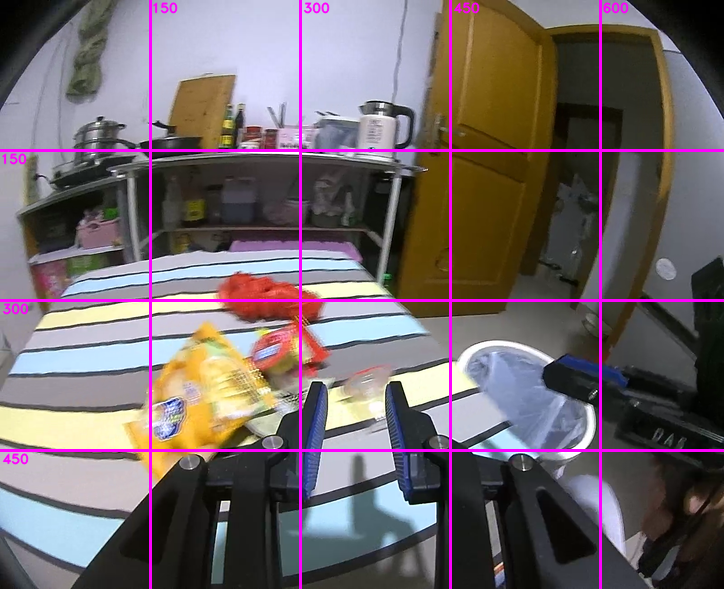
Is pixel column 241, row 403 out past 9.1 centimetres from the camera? yes
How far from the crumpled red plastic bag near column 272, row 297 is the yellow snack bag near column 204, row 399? 16.1 centimetres
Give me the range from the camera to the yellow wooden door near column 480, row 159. 104.6 centimetres
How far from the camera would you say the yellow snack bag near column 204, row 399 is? 17.2 centimetres
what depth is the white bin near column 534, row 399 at 42.0 centimetres
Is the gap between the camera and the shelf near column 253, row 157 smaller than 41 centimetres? no
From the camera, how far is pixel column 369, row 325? 34.9 centimetres
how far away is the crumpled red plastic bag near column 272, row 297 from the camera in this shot 31.1 centimetres
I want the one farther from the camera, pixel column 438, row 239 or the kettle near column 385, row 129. pixel column 438, row 239
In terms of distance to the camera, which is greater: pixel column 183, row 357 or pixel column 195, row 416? pixel column 183, row 357
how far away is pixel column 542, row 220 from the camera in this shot 236.0 centimetres
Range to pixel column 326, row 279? 44.7 centimetres
